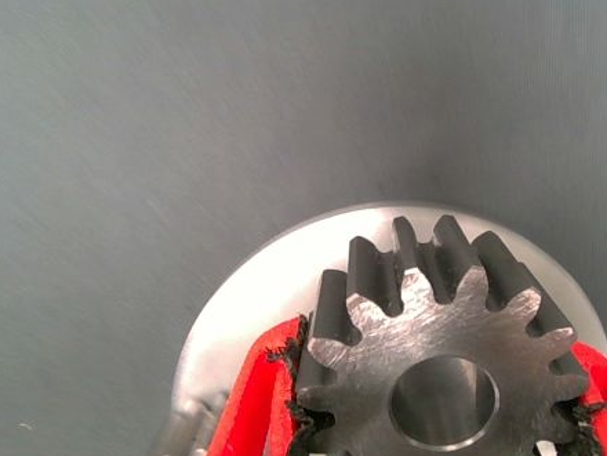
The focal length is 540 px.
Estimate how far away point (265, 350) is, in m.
0.083
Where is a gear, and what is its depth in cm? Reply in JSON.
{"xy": [393, 319], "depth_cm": 7.3}
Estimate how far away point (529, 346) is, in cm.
7.4
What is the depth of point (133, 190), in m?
0.148
